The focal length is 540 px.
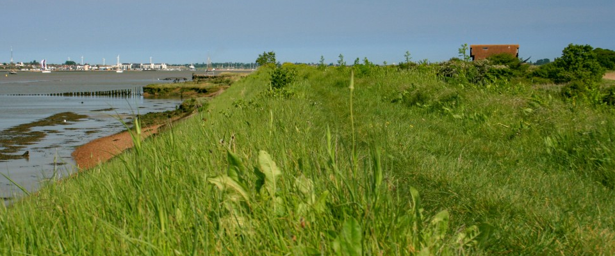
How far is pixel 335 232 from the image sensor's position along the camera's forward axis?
244 centimetres

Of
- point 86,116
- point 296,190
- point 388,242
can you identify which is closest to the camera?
point 388,242

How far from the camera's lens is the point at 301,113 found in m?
8.96

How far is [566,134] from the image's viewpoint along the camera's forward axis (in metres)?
7.04

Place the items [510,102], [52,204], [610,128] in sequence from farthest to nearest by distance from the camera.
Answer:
[510,102], [610,128], [52,204]

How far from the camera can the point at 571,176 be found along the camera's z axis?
19.2 ft

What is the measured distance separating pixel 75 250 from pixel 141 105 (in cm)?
4511

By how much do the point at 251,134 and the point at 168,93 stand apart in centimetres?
6018

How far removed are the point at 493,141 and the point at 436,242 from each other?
575cm

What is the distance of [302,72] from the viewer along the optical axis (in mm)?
29989

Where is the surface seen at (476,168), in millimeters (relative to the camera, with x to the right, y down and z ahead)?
(1799, 426, 5872)

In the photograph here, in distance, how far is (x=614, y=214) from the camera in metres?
4.58

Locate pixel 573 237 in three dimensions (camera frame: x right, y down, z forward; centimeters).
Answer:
(187, 77, 391)

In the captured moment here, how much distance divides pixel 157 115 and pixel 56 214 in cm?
2900

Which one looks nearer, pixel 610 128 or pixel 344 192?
pixel 344 192

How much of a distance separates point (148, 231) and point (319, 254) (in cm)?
76

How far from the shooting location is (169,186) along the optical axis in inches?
132

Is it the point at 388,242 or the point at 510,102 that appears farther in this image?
the point at 510,102

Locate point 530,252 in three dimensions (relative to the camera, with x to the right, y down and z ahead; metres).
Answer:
(1.47, 0.82, 3.66)

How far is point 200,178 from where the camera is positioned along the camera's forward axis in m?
3.77

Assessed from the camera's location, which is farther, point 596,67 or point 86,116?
point 86,116

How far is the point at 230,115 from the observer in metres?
8.41

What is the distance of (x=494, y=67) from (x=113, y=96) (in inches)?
1994
